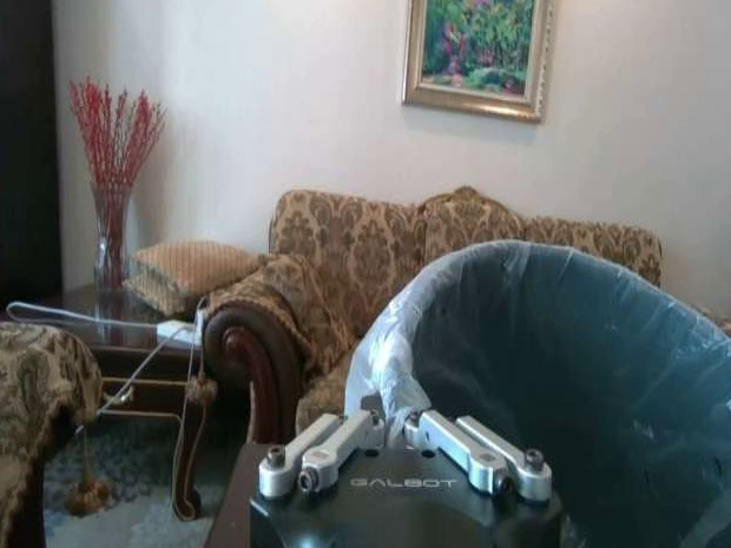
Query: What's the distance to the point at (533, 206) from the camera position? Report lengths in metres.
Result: 2.2 meters
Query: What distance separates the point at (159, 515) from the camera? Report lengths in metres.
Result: 1.4 meters
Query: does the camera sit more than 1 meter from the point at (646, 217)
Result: yep
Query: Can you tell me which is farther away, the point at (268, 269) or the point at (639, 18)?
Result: the point at (639, 18)
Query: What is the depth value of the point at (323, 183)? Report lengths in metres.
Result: 2.1 meters
